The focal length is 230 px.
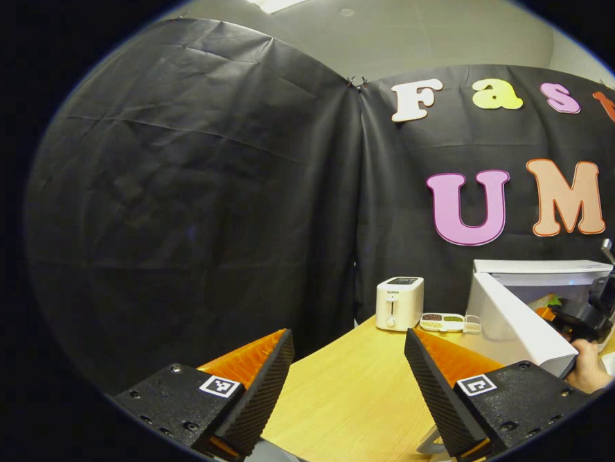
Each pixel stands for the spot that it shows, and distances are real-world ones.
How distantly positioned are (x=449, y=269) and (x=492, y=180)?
397 millimetres

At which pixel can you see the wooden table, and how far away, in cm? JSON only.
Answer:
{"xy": [348, 389], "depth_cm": 30.3}

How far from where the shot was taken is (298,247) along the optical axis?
68.3 cm

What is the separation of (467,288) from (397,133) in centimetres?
78.3

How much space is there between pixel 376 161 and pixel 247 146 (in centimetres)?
57.7

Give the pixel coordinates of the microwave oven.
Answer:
(542, 266)

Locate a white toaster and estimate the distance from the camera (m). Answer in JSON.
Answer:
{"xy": [398, 303], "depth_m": 0.556}

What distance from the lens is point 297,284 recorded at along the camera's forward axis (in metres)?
0.67

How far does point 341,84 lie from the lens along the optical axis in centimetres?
90.8

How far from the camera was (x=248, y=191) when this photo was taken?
57.5cm

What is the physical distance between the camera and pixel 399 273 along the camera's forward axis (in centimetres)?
80.1

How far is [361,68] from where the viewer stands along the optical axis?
3.329 ft

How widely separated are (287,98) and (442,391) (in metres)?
0.87

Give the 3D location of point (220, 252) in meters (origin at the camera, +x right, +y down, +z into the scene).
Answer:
(-0.215, 0.057, 0.514)

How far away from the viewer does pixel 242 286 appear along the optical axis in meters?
0.55

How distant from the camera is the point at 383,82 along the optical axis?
3.036ft

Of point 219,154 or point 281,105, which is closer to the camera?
point 219,154

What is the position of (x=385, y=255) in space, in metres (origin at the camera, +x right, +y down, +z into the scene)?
(0.310, 0.113, 0.840)

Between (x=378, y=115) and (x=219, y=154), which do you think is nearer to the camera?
(x=219, y=154)
